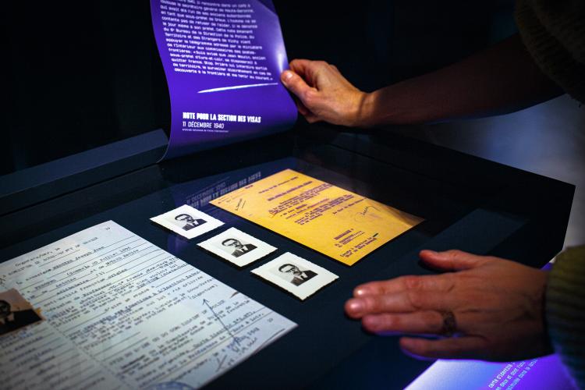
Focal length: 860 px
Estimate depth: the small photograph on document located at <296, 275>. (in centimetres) Roughly 67.3 centimetres from the viewpoint.
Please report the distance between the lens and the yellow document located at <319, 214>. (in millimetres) Roughly 764 millimetres from the viewpoint.
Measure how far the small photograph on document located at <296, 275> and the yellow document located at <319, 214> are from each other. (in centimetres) I'd say 10.4 centimetres.
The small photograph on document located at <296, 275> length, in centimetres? It measures roughly 6.6 centimetres.
